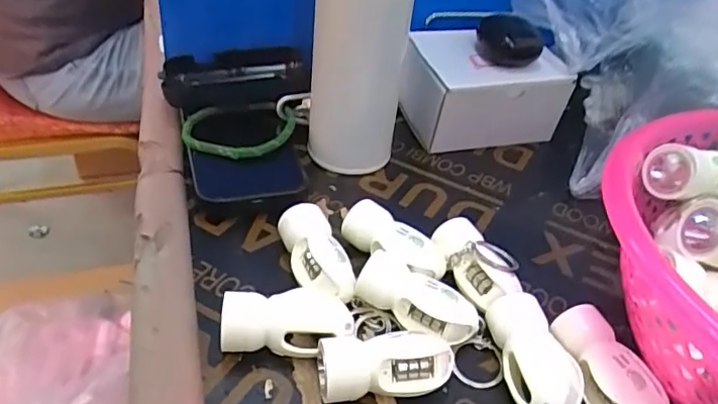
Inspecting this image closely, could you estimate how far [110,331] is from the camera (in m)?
0.879

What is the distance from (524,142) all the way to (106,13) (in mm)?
709

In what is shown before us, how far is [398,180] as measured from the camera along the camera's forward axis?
16.84 inches

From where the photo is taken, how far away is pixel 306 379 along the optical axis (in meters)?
0.289

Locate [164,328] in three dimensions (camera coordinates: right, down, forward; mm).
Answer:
(-100, 65, 293)

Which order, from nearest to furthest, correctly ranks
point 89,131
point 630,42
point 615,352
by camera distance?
point 615,352 → point 630,42 → point 89,131

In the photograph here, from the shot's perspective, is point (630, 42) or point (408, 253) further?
point (630, 42)

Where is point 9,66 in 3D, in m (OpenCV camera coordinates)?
(-0.553, -0.215, 0.909)

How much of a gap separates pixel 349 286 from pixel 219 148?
0.483 feet

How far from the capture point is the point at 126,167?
4.568 feet

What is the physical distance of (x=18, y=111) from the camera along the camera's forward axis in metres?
0.931

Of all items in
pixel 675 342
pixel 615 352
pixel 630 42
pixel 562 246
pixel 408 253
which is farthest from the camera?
pixel 630 42

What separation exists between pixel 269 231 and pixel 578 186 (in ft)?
0.758

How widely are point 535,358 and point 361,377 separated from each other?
0.088m

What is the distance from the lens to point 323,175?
16.88 inches

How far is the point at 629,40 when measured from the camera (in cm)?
44.7

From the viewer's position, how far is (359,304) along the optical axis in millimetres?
321

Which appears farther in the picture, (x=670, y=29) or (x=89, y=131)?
(x=89, y=131)

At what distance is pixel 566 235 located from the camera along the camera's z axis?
0.395 m

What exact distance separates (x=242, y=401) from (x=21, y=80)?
2.796ft

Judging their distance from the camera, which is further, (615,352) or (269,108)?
(269,108)

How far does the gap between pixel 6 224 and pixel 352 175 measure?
121.9cm

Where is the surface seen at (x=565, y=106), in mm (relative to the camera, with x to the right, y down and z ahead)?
(171, -79, 472)
